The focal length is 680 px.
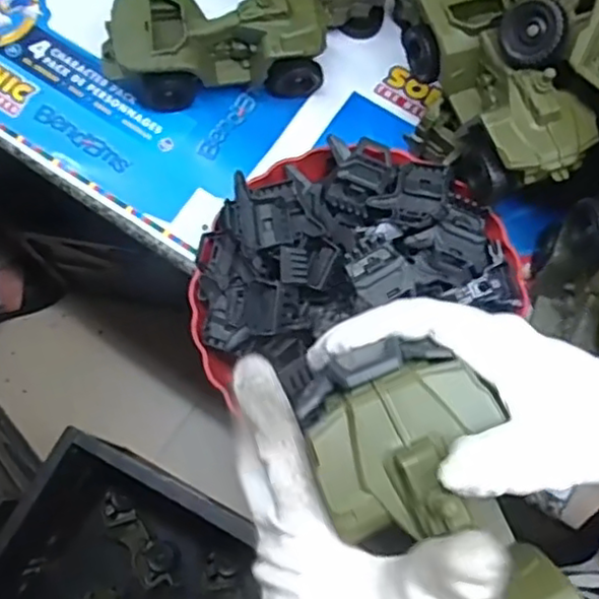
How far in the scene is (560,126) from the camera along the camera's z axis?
0.468 m

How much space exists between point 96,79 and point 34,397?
2.581ft

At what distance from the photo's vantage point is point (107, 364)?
1.277 m

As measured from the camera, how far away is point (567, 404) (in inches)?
11.32

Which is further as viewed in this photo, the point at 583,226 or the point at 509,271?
the point at 509,271

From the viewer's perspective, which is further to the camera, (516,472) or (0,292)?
(0,292)

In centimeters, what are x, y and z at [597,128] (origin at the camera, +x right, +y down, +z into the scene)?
(20.7, -11.9, 47.5)

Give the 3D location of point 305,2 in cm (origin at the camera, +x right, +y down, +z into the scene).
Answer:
(0.5, -24.7, 56.7)

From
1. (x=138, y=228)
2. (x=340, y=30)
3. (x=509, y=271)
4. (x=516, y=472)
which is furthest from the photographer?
(x=340, y=30)

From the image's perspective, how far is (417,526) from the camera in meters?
0.262

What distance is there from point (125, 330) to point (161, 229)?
732 mm

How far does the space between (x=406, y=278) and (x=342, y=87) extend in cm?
22.8

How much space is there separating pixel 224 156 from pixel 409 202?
0.581ft

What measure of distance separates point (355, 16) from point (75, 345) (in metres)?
0.874

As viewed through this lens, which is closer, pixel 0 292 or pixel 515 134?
pixel 515 134

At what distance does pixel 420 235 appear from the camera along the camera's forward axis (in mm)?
518

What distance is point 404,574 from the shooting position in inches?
9.82

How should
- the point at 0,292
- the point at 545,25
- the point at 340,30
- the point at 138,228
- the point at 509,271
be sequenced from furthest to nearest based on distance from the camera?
the point at 0,292 > the point at 340,30 > the point at 138,228 > the point at 509,271 > the point at 545,25

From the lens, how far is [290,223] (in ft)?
1.703

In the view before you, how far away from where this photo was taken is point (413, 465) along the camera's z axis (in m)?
0.258

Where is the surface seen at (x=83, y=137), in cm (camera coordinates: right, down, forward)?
(-19.1, -14.3, 60.1)

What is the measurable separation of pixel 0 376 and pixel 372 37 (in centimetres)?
92.8

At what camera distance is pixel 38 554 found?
3.450 feet
